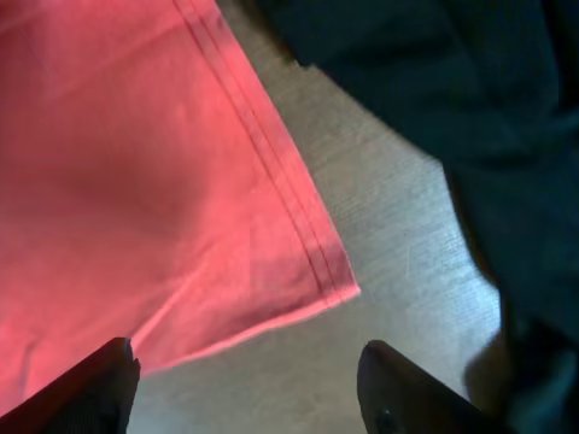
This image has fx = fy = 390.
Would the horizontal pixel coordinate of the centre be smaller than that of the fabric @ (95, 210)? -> No.
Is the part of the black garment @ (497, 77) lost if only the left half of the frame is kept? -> Yes.
